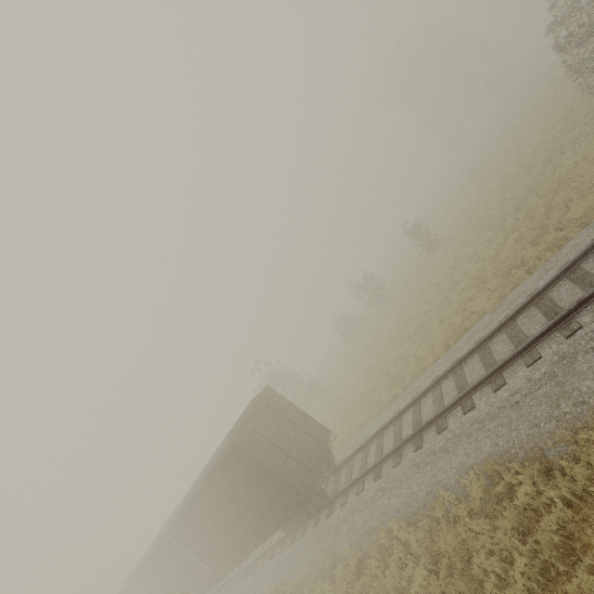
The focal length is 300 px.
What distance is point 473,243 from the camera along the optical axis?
16.2 metres

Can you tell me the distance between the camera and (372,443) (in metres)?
12.1

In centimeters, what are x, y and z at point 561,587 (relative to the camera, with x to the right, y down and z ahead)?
(424, 466, 476)

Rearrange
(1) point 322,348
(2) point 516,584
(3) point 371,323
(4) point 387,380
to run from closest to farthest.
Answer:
(2) point 516,584
(4) point 387,380
(3) point 371,323
(1) point 322,348

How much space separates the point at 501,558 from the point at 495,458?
1.83m

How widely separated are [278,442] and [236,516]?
4.02 m

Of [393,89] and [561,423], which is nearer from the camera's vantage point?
[561,423]

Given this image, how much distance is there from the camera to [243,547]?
43.9 feet

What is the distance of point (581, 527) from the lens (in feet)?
16.4

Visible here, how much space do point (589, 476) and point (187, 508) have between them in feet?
48.2

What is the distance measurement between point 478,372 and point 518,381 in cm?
157

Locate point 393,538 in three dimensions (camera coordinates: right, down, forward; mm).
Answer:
(2689, 6767, 8312)

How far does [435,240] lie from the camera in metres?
23.1

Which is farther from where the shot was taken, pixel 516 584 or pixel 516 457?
pixel 516 457

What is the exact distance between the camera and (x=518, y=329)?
832cm

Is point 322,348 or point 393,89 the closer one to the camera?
point 393,89

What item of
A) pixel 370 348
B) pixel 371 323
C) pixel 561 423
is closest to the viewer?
pixel 561 423

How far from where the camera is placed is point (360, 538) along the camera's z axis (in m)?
9.29

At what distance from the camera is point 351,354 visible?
28359mm

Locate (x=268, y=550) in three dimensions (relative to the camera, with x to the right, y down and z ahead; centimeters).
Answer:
(-139, 1247, 1459)

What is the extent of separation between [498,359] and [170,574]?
2073 centimetres
